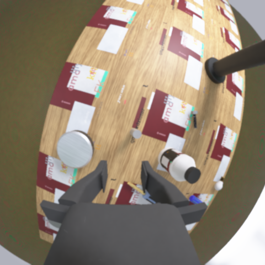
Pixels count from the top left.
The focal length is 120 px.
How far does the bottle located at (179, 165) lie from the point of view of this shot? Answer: Somewhere near 21.5 cm.
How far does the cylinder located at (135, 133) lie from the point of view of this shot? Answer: Somewhere near 24.3 cm.
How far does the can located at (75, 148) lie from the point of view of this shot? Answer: Somewhere near 23.7 cm.
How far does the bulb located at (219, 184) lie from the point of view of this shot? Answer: Somewhere near 33.2 cm.
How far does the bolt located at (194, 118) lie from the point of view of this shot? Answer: Somewhere near 29.9 cm.
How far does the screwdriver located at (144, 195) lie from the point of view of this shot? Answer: Somewhere near 29.2 cm.
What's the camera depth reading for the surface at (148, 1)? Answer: The surface at (148, 1) sits about 25.1 cm away.
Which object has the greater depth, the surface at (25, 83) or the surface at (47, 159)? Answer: The surface at (25, 83), it's more distant.
